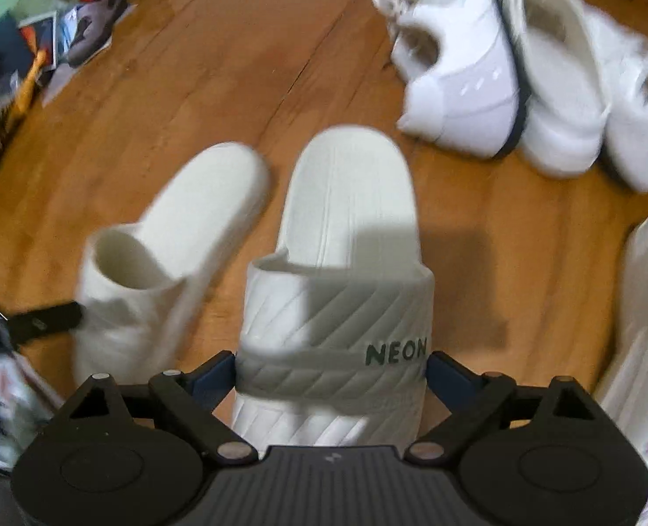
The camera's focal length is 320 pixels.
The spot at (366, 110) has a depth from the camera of 10.6 in.
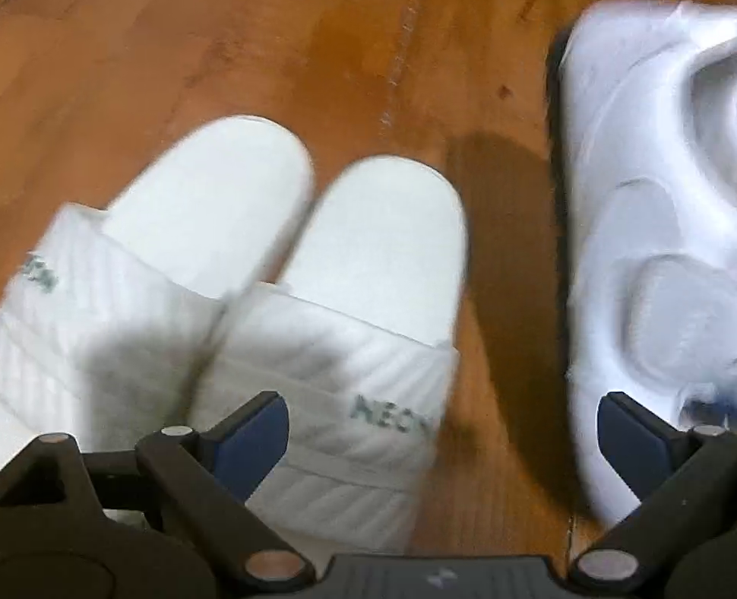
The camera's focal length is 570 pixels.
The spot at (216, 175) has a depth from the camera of 12.3 in.
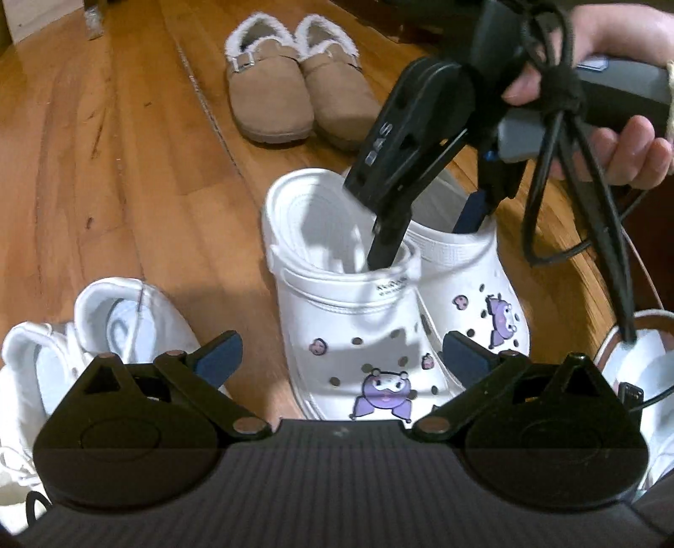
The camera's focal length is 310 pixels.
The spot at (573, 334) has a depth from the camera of 12.8 in.
